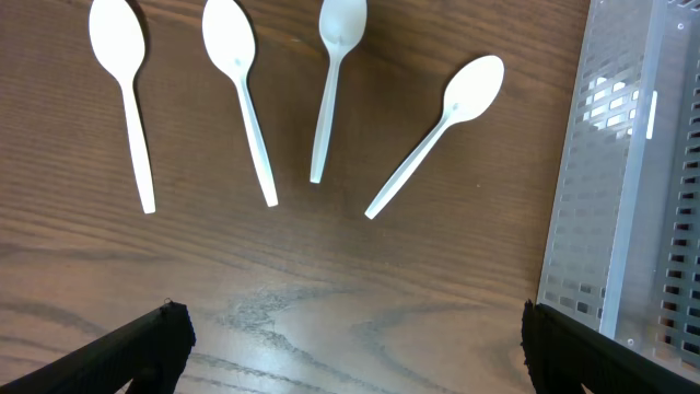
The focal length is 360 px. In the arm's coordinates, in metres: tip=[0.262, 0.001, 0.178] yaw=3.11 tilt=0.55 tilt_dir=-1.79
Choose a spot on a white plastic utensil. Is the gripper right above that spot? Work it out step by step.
White plastic utensil: pixel (230, 42)
Spot straight below the gripper: (324, 260)
Gap right in the picture ≈ -0.077 m
Gap up in the picture ≈ 0.172 m
Picture right, in the arm's axes = (cos(yaw), sin(yaw)) = (cos(3.11), sin(3.11)) = (-1.000, 0.032)
Picture up, in the arm's axes = (-sin(yaw), cos(yaw)) = (-0.032, -1.000)
Move = gap right × picture right + gap up × picture up = -0.077 × (-1.000, 0.032) + 0.172 × (-0.032, -1.000) = (0.071, -0.174) m
Target = tip + move = (0.262, 0.001) + (0.071, -0.174) = (0.333, -0.173) m
Distance to move = √(0.071² + (-0.174)²) = 0.188 m
Lined up (within 0.02 m)? 0.188 ≥ 0.02, so no
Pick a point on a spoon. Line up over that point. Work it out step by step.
Spoon: pixel (473, 89)
Spot straight below the gripper: (324, 260)
Gap right in the picture ≈ 0.121 m
Gap up in the picture ≈ 0.142 m
Picture right, in the arm's axes = (cos(yaw), sin(yaw)) = (cos(3.11), sin(3.11)) = (-1.000, 0.032)
Picture up, in the arm's axes = (-sin(yaw), cos(yaw)) = (-0.032, -1.000)
Move = gap right × picture right + gap up × picture up = 0.121 × (-1.000, 0.032) + 0.142 × (-0.032, -1.000) = (-0.126, -0.138) m
Target = tip + move = (0.262, 0.001) + (-0.126, -0.138) = (0.136, -0.137) m
Distance to move = √((-0.126)² + (-0.138)²) = 0.187 m
Already lined up (within 0.02 m)? 0.187 ≥ 0.02, so no
